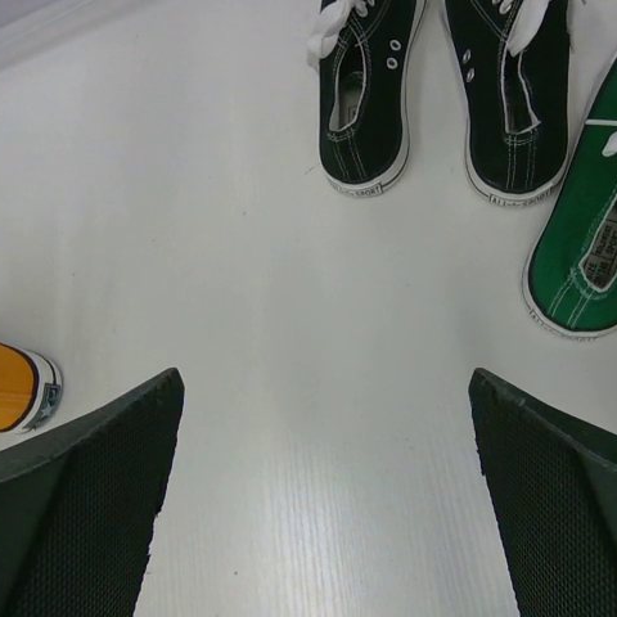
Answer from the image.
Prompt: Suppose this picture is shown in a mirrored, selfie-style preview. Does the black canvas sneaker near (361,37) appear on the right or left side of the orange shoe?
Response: Left.

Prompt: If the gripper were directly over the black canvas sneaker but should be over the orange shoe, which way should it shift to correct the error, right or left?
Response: Left.

